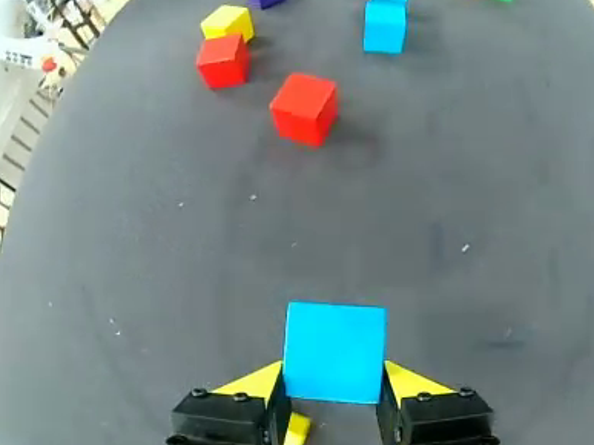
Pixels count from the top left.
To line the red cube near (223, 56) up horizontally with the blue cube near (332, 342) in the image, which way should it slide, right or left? Right.
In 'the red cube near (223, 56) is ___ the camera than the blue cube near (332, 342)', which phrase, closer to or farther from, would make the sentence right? Farther from.
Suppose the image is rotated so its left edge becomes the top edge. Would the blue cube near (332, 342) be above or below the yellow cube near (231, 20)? Below.
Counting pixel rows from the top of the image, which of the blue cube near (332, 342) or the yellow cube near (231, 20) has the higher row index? The blue cube.
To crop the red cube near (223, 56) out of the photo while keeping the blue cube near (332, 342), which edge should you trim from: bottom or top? Top.
